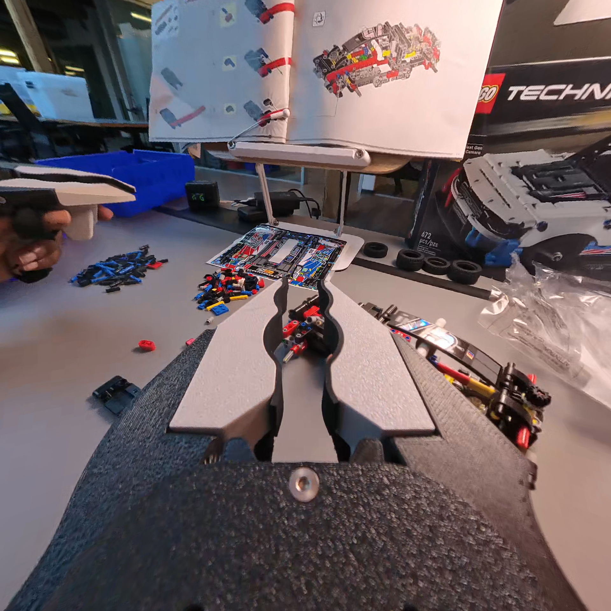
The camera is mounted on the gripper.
Q: distance between the blue bin located at (138,175) and the sticker sheet located at (281,254)? I need it in metres. Round it. Tell me briefly.
Around 0.42 m.
The instruction book located at (363,82) vs the blue bin located at (138,175), which is nearer the lens? Answer in a sentence.
Pretty sure it's the instruction book.
I'm trying to tell which is farther from the camera, the sticker sheet located at (281,254) or the point at (6,89). Tell me briefly.
The point at (6,89), by depth.
Please tell me the depth of the point at (544,113) as seen from the camera. I need it in metres. Round it. Answer in a sentence.
I'd estimate 0.30 m.
depth of the point at (185,98)
I need it in metres. Round it. Answer in a sentence.
That's 0.39 m.
The point at (547,422) is how far from the camera? I need it in metres. Round it. Answer in a sentence.
The camera is 0.21 m from the point at (547,422).
